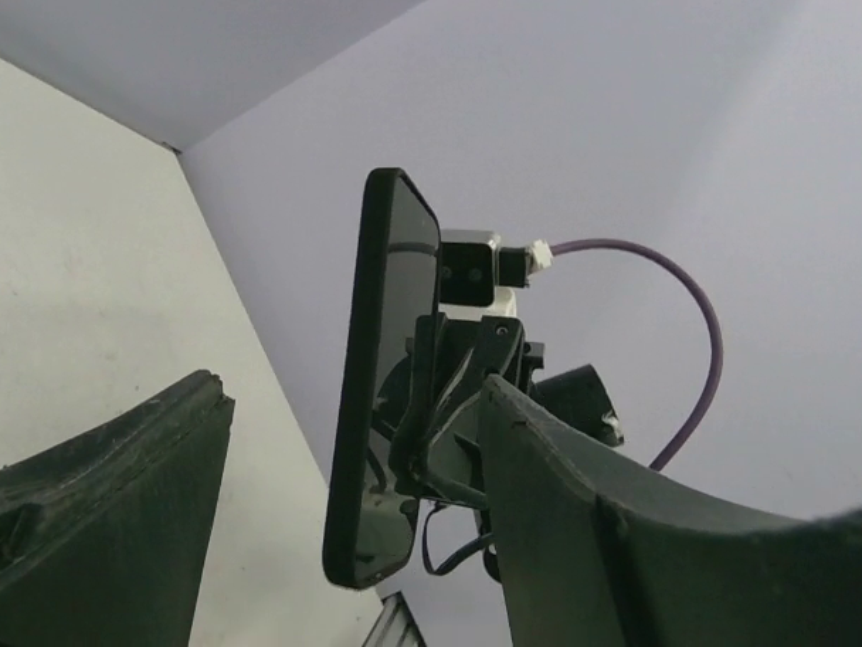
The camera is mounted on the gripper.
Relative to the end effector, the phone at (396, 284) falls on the right.
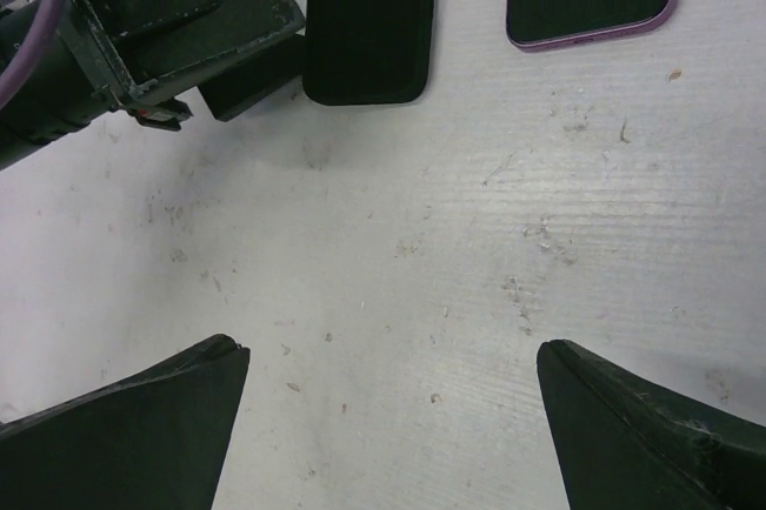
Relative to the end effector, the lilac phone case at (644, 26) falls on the right.
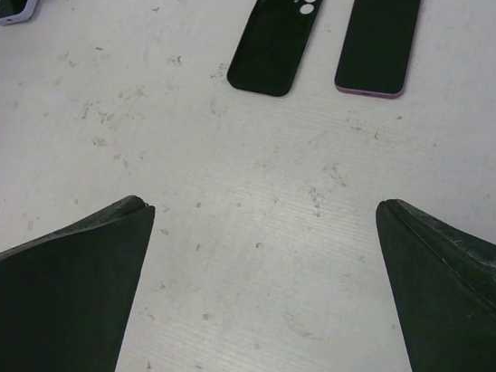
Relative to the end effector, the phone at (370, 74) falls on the right.
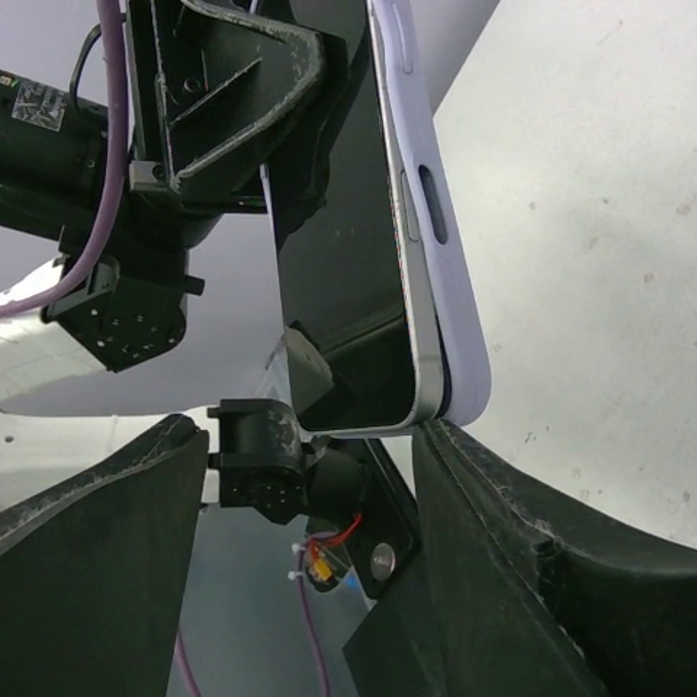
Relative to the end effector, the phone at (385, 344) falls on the right.
